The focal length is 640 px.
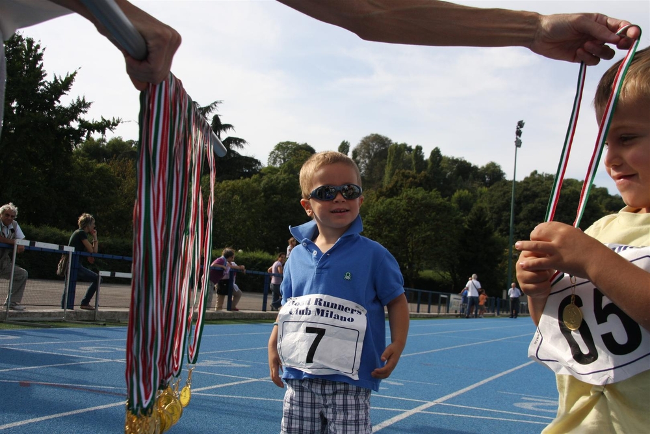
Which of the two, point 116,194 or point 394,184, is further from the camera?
point 394,184

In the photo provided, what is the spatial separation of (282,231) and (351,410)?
177ft

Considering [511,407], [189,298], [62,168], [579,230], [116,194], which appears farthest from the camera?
[116,194]

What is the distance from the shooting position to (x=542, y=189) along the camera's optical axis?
78000 mm

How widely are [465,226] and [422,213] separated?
23.0ft

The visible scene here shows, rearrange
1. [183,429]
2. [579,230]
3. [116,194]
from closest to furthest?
[579,230]
[183,429]
[116,194]

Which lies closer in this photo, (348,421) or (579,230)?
(579,230)

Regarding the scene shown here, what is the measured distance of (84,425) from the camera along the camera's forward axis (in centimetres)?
438

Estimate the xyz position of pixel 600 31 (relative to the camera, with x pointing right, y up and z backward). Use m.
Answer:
(0.73, 0.49, -1.70)

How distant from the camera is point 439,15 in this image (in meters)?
1.88

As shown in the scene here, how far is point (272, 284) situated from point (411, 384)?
35.7 feet

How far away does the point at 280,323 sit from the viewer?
10.1 ft

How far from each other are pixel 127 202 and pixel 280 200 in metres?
18.6

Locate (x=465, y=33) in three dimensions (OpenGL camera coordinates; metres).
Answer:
(0.40, 0.53, -1.86)

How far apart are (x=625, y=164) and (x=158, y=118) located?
1190mm

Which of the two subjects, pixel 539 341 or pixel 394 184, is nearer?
pixel 539 341

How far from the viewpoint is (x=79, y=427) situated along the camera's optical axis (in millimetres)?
4340

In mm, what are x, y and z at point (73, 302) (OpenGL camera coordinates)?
(-4729, -1611, -12086)

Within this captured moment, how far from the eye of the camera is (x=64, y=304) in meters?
11.7

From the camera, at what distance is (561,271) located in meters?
1.52

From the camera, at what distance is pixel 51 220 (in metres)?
33.4

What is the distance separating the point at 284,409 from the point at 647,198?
6.17 feet

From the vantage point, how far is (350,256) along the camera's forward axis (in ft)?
10.2
